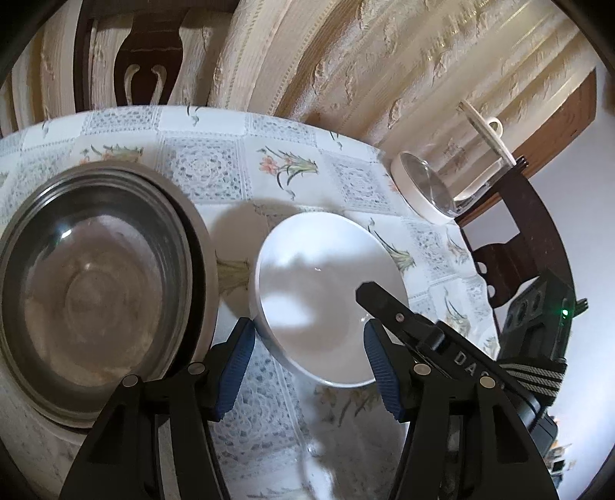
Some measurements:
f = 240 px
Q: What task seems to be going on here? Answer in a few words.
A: Moving dishes on a table
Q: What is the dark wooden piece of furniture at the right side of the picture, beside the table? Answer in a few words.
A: A chair
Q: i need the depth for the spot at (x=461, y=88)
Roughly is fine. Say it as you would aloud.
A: Forty-six centimetres
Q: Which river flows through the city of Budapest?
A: The Danube
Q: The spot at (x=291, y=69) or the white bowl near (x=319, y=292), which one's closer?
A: The white bowl near (x=319, y=292)
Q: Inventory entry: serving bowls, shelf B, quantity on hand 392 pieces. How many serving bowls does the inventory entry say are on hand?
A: The entry lists 392 pieces on hand.
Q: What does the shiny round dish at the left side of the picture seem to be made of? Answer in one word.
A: Metal
